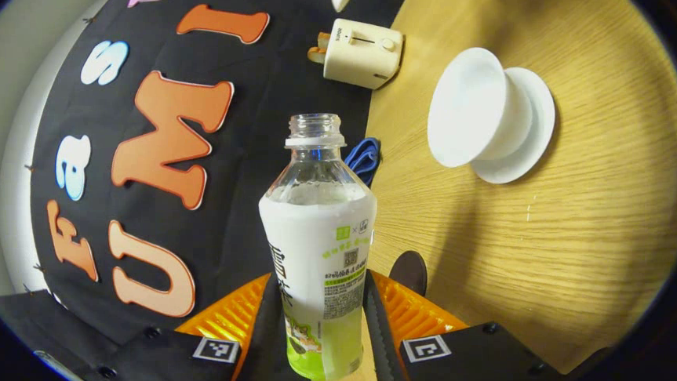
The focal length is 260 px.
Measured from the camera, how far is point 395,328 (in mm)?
88

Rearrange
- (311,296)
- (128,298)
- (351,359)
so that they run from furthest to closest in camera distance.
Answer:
(128,298)
(351,359)
(311,296)

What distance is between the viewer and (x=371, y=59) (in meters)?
0.47

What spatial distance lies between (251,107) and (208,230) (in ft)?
1.25

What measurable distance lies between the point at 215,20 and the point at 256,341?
0.91 meters

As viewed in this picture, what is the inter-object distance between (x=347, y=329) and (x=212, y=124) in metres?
0.62

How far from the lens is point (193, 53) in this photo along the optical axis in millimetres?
553

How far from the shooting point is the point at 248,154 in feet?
1.97

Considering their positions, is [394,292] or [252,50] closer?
[394,292]

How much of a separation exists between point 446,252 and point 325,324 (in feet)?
0.51

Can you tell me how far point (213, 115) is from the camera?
0.57 m

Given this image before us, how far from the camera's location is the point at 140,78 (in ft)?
1.69

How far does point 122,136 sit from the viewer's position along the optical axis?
0.51 meters

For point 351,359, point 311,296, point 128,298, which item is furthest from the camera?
point 128,298

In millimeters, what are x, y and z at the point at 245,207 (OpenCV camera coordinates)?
(-230, 51, 591)

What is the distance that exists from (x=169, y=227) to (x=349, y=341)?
1.957 ft

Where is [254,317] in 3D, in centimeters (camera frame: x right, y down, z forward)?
(-3.5, 6.5, 9.4)

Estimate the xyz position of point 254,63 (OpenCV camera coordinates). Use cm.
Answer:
(-23.1, -40.1, 59.0)

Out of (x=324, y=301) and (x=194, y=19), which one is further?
(x=194, y=19)

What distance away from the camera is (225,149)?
0.58m

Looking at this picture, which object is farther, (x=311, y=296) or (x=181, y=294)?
(x=181, y=294)

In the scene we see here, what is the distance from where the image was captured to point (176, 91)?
0.54 metres

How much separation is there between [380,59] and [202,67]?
1.649ft
